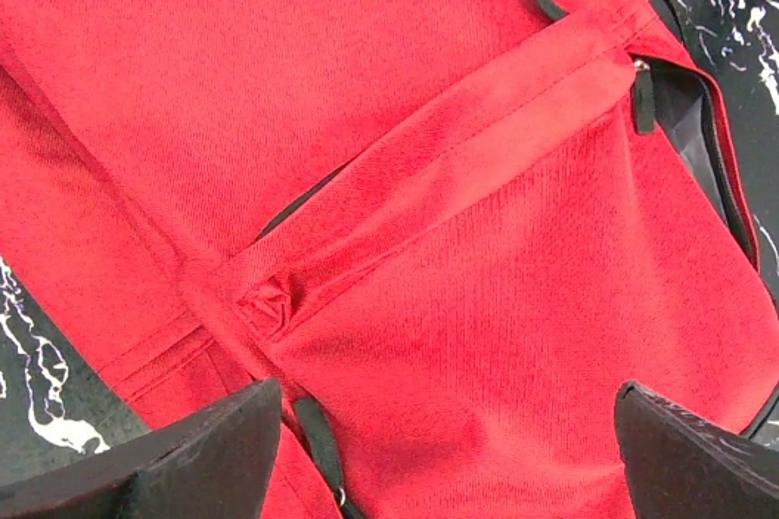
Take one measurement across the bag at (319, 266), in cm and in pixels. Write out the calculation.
Real span ≈ 37.4 cm
Edge pixels: (9, 266), (754, 266)
Span in pixels = 754 − 9 = 745 px
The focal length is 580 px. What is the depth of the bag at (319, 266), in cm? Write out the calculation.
Depth = focal length × real span / span in pixels = 580 × 37.4 / 745 = 29.1 cm
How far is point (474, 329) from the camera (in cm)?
26.4
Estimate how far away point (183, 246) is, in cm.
23.7
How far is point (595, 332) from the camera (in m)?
0.269
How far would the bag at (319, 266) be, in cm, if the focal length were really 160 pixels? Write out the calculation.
Depth = focal length × real span / span in pixels = 160 × 37.4 / 745 = 8.0 cm
